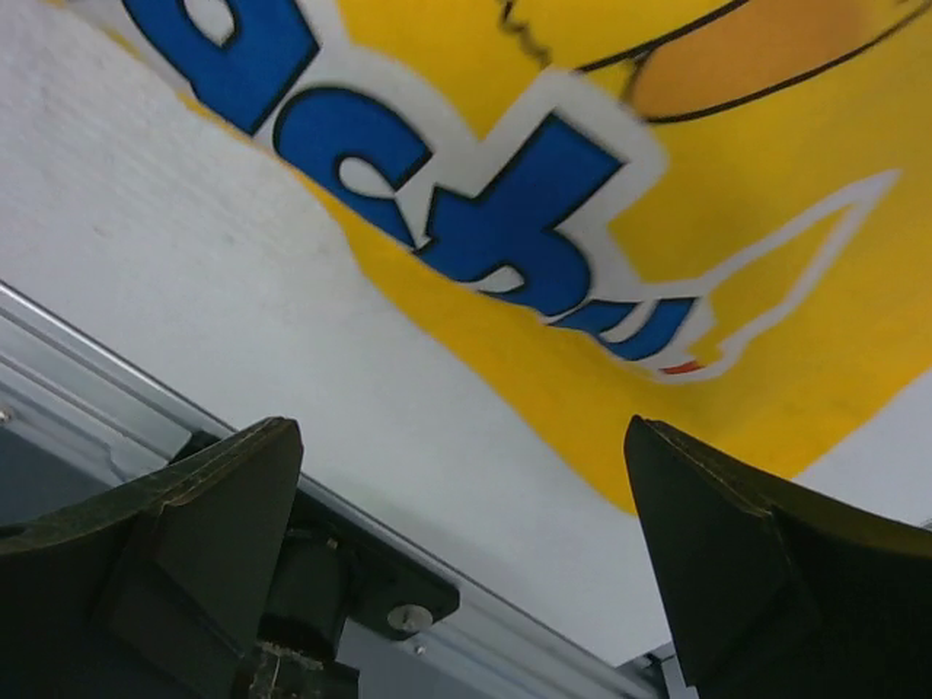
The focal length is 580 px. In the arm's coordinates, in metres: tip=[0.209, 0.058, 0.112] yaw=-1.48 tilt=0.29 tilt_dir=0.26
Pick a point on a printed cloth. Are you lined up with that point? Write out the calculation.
Printed cloth: at (757, 322)
Spot straight below the gripper: (468, 257)
Gap right in the picture ~ 0.122 m
Gap up in the picture ~ -0.025 m
Picture right, in the arm's axes = (cos(yaw), sin(yaw)) = (cos(-1.48), sin(-1.48)) = (0.091, -0.996)
Picture up, in the arm's axes = (-sin(yaw), cos(yaw)) = (0.996, 0.091)
Move = gap right * picture right + gap up * picture up = 0.122 * (0.091, -0.996) + (-0.025) * (0.996, 0.091) = (-0.014, -0.124) m
Goal = tip + move = (0.209, 0.058) + (-0.014, -0.124) = (0.195, -0.066) m
Length of the move = sqrt((-0.014)**2 + (-0.124)**2) = 0.125 m
Lined up (within 0.02 m)? 0.125 >= 0.02, so no
